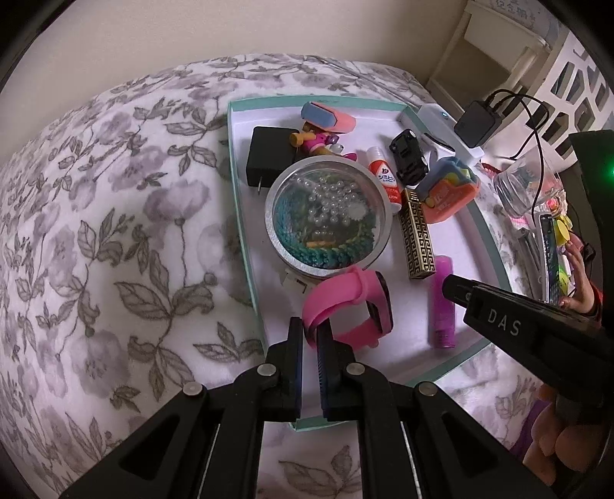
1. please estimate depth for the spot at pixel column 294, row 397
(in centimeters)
It's about 6.8cm away.
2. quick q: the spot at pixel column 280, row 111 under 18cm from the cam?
No.
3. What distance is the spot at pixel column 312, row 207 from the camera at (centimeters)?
Its depth is about 12.3cm.
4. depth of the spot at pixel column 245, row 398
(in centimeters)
Its depth is about 6.1cm.
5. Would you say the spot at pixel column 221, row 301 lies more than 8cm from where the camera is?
Yes.
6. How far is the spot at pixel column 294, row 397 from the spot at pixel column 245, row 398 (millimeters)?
Approximately 16mm.
